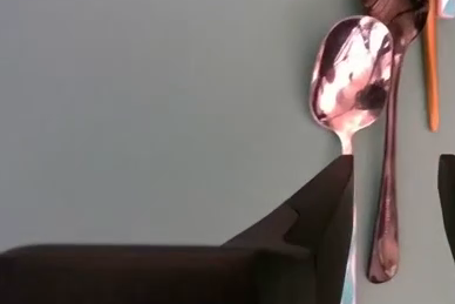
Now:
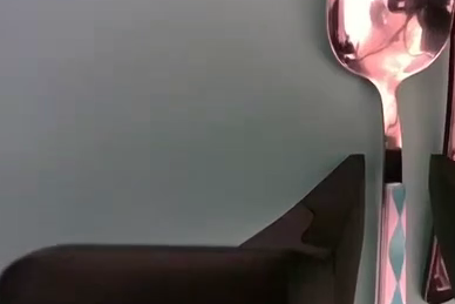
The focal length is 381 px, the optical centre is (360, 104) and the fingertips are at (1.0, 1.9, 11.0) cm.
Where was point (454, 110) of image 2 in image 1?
[388, 151]
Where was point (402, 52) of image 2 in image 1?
[356, 115]
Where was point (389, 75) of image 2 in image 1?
[347, 129]
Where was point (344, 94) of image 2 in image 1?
[316, 141]
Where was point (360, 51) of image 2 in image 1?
[330, 115]
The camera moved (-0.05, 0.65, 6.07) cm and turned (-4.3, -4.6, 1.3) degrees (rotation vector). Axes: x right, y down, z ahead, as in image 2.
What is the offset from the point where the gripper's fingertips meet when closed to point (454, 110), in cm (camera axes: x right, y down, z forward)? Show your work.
Match in image 1: (388, 151)
Lens distortion: small
With the camera's turn undone = (388, 151) rotated by (4.3, 4.6, -1.3) degrees = (419, 121)
Shift in x = 419 - 454 = -35 px
Pixels from centre = 419 - 360 = 59 px
Depth = (focal length · move right - pixels from centre · move ahead) / shift = (381 · (-0.05) - 59 · 6.07) / (-35) = (-19.05 - 358.13) / (-35) = -377.18 / (-35) = 10.8 cm
Right of the camera = (x - centre x) · depth / focal length = (454 - 360) · 10.8 / 381 = 2.7 cm
Down from the camera = (y - centre y) · depth / focal length = (110 - 104) · 10.8 / 381 = 0.2 cm
Offset = (right, down, depth) - fingertips = (2.7, 0.2, 10.8) - (1.0, 1.9, 11.0) = (1.7, -1.7, -0.2) cm
Between the fingers? maybe
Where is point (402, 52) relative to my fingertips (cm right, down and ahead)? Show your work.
Match in image 1: (356, 115)
Lens distortion: small
With the camera's turn undone = (356, 115) rotated by (4.3, 4.6, -1.3) degrees = (387, 86)
Shift in y = 86 - 52 = 34 px
Pixels from centre = 86 - 104 = -18 px
Depth = (focal length · move down - pixels from centre · move ahead) / shift = (381 · 0.65 - (-18) · 6.07) / 34 = (247.65 - (-109.26)) / 34 = 356.91 / 34 = 10.5 cm
Right of the camera = (x - centre x) · depth / focal length = (402 - 360) · 10.5 / 381 = 1.2 cm
Down from the camera = (y - centre y) · depth / focal length = (52 - 104) · 10.5 / 381 = -1.4 cm
Offset = (right, down, depth) - fingertips = (1.2, -1.4, 10.5) - (1.0, 1.9, 11.0) = (0.2, -3.3, -0.5) cm
Between the fingers? no
